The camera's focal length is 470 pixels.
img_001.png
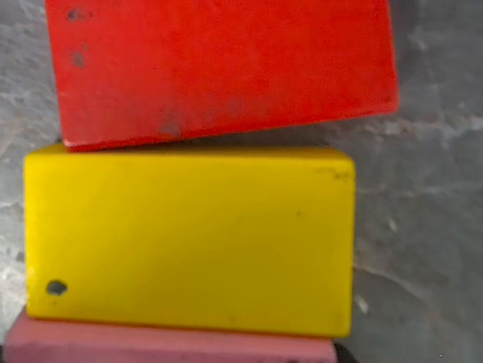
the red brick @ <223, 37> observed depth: 8.0cm
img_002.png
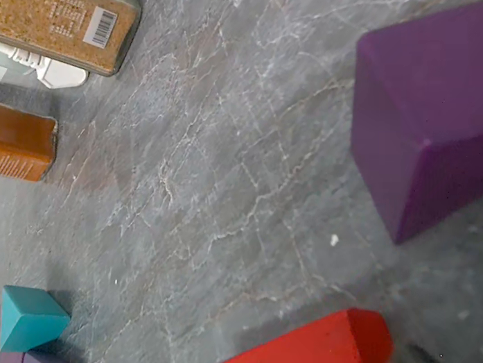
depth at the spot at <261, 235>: 16.2cm
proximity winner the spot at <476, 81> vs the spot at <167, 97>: The spot at <476, 81>
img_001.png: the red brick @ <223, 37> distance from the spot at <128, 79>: 1.8cm
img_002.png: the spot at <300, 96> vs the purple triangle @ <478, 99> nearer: The purple triangle @ <478, 99>
